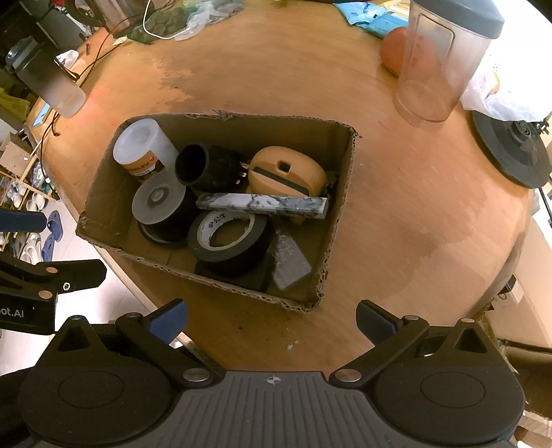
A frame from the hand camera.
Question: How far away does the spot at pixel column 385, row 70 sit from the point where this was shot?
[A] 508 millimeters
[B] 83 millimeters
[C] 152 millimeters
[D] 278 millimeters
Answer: [D]

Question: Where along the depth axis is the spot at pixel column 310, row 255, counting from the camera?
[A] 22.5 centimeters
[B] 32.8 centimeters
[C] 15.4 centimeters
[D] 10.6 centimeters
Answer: [A]

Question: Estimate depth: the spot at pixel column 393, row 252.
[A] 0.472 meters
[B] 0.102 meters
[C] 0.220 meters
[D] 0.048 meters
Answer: [C]

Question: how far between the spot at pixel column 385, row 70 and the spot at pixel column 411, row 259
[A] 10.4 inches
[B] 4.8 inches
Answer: [A]

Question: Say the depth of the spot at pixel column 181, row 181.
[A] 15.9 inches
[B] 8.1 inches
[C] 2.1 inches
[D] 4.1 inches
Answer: [B]

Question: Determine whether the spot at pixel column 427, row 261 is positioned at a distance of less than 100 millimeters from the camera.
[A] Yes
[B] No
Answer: [B]

